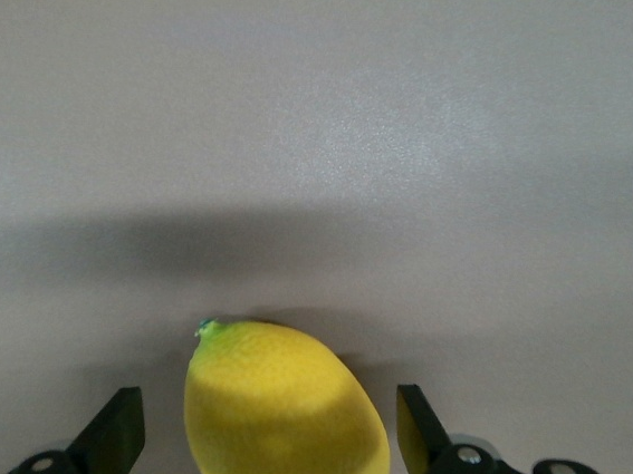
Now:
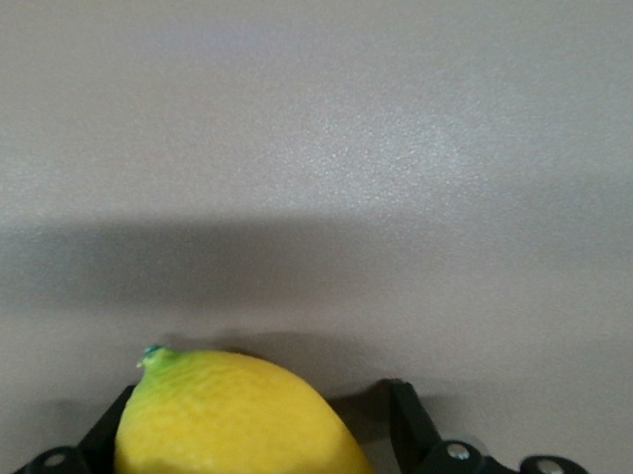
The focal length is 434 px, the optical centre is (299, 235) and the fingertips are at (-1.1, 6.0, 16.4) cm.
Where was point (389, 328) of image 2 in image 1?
[386, 301]
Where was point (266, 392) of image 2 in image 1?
[295, 348]
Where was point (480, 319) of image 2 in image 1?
[461, 291]
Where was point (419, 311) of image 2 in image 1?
[410, 288]
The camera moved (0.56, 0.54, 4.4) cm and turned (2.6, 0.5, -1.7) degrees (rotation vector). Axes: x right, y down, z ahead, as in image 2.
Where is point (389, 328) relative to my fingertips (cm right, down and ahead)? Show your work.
Same point in image 1: (386, 301)
Lens distortion: small
Corrected for the turn = (386, 301) rotated by (-2.6, -0.5, 1.7) degrees = (380, 324)
Parallax in x = 380 - 389 = -9 px, too small to triangulate
Estimated depth: about 14.9 cm
Right of the camera = (x - centre x) * depth / focal length = (389 - 299) * 14.9 / 434 = 3.1 cm
Down from the camera = (y - centre y) * depth / focal length = (328 - 235) * 14.9 / 434 = 3.2 cm
From the fingertips = (right, down, depth) - fingertips = (3.1, 3.2, 14.9) - (-1.1, 6.0, 16.4) = (4.2, -2.8, -1.5) cm
Between the fingers? no
